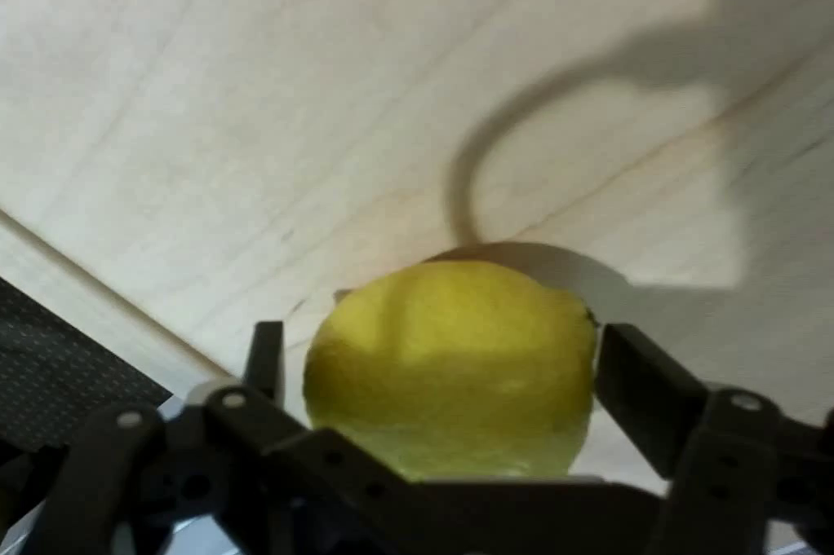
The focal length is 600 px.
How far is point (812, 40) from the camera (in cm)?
13.7
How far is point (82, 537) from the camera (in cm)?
8.2
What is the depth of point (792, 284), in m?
0.174
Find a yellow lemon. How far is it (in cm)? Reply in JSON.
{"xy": [450, 376], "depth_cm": 13.4}
